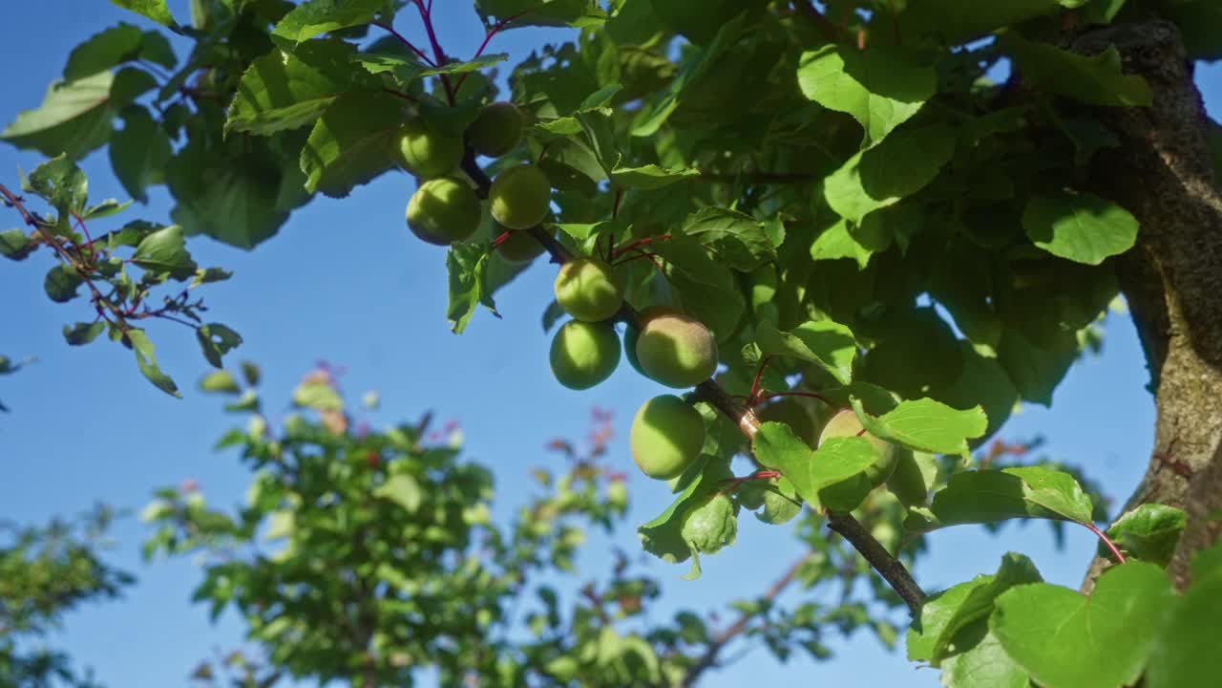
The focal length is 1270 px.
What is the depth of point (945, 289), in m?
0.726
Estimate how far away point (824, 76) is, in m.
0.591
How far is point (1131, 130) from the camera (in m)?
0.665
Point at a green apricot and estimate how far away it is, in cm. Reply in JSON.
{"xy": [666, 436], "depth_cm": 53.9}
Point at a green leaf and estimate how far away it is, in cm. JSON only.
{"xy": [1009, 497], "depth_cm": 50.9}
